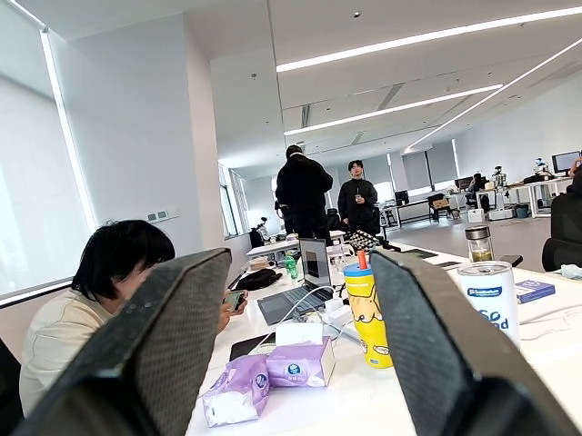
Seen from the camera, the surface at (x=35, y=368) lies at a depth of 0.661 metres.
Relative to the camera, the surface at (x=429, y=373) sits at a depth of 0.062 metres.
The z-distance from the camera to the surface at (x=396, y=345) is 0.080 metres.
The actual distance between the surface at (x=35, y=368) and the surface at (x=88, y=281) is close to 0.239 metres.
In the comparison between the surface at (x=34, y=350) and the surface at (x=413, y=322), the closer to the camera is the surface at (x=413, y=322).
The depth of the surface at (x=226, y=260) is 0.096 metres.
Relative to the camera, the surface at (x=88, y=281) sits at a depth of 0.798 metres.
